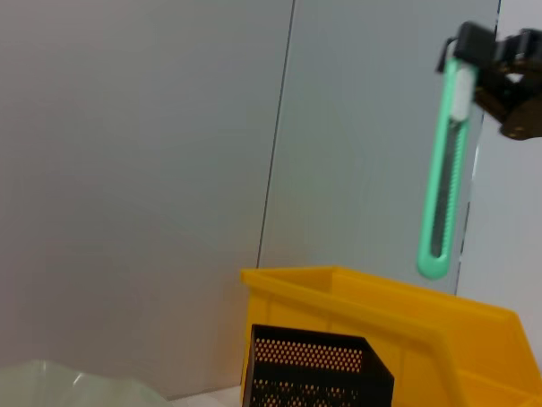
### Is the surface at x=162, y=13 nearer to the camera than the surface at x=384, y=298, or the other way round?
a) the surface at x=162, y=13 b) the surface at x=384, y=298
a) the surface at x=162, y=13

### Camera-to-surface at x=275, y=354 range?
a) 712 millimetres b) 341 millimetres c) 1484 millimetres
b) 341 millimetres

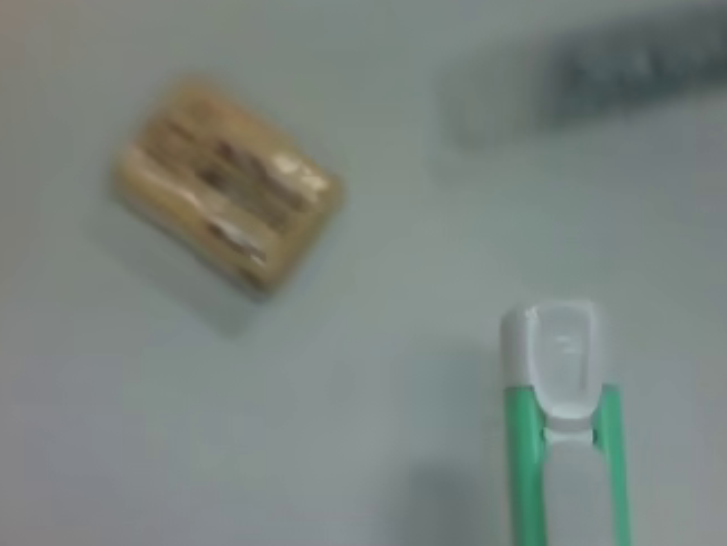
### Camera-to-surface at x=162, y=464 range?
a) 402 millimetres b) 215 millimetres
b) 215 millimetres

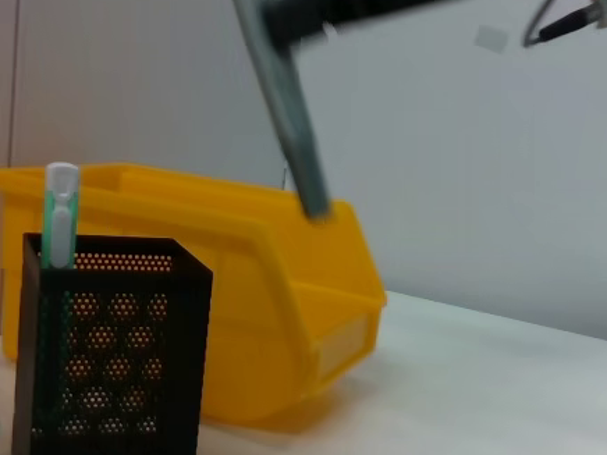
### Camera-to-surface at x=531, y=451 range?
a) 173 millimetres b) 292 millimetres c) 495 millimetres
c) 495 millimetres

